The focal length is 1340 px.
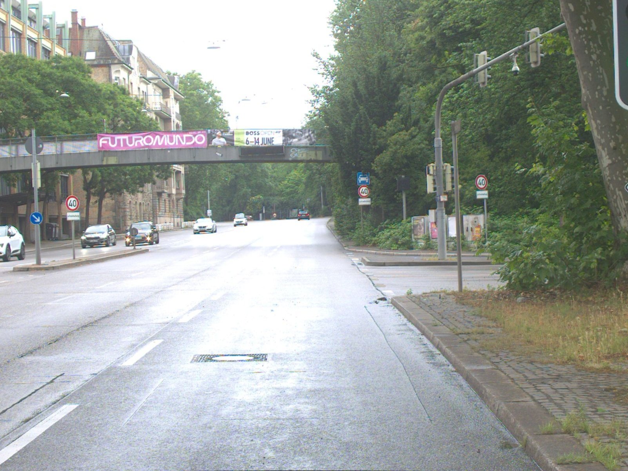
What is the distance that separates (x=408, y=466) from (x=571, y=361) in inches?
185

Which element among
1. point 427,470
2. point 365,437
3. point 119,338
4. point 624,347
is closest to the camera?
point 427,470

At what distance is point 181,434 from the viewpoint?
9.60m

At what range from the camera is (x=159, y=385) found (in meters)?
12.4

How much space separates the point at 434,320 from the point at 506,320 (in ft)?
4.07

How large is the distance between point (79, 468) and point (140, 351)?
7700mm

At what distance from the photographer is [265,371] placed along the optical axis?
1338cm

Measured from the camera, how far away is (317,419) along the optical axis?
33.3 feet

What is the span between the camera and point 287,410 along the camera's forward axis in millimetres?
10700

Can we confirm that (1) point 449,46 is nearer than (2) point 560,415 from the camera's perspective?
No

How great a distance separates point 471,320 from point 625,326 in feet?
7.82

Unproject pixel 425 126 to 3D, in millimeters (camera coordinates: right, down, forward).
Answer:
(4998, -4872, 60511)

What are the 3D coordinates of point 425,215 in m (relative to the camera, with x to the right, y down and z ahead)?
(4.75, -0.86, 57.22)

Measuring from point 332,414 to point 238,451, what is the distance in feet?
5.90

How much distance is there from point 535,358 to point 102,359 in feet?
16.1

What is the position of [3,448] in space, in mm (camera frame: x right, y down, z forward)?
(-2049, 1398, 8867)

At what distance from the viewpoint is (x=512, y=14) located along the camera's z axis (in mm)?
54241

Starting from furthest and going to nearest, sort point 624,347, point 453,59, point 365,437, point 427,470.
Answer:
point 453,59
point 624,347
point 365,437
point 427,470

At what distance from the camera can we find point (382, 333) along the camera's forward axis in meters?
17.6

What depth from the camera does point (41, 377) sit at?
1331 cm

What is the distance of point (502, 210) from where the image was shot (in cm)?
5467

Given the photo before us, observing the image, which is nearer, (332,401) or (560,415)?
(560,415)

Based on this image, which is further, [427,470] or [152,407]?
[152,407]
